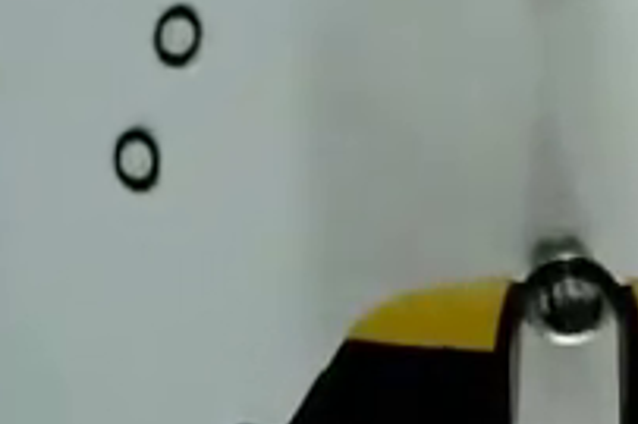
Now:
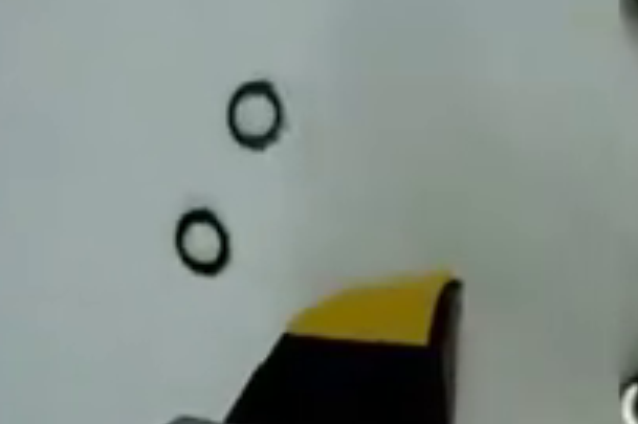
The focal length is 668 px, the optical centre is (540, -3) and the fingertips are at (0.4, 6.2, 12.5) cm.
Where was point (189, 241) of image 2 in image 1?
[125, 161]
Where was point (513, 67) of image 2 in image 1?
out of view
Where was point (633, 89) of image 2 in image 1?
out of view
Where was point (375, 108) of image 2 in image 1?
[281, 17]
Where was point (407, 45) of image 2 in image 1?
out of view
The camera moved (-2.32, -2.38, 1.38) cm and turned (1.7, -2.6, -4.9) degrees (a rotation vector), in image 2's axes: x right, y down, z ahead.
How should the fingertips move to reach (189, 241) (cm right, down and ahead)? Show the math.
Same point in image 1: (125, 161)
Lens distortion: too large to triangulate
Depth by eye ~ 16.0 cm
Right of the camera ~ -9.9 cm
Down from the camera ~ 6.9 cm
From the fingertips = (right, down, depth) - fingertips = (-9.9, 6.9, 16.0) - (0.4, 6.2, 12.5) = (-10.3, 0.7, 3.5) cm
If I closed now, would that point be between the fingertips? no
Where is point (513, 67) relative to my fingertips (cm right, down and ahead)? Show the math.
Same point in image 1: out of view, so can't triangulate
Depth by eye ~ 17.3 cm
Right of the camera = (x - centre x) * depth / focal length = (513 - 540) * 17.3 / 668 = -0.7 cm
Down from the camera = (y - centre y) * depth / focal length = (67 - (-3)) * 17.3 / 668 = 1.8 cm
From the fingertips = (right, down, depth) - fingertips = (-0.7, 1.8, 17.3) - (0.4, 6.2, 12.5) = (-1.1, -4.4, 4.8) cm
If I closed now, would that point be between the fingertips? no
